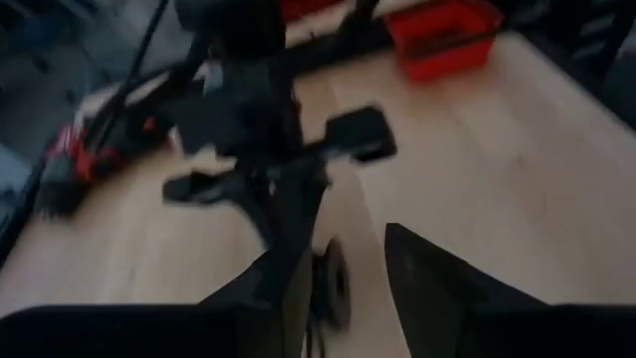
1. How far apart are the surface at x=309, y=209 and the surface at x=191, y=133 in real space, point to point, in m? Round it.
About 0.09 m apart.
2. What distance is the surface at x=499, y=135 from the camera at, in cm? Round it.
32 cm from the camera.
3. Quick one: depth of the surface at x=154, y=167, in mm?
455 mm or so.
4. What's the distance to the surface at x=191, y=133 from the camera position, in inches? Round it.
About 7 in.
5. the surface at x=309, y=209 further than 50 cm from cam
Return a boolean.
false
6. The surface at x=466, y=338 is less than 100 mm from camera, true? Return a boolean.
true
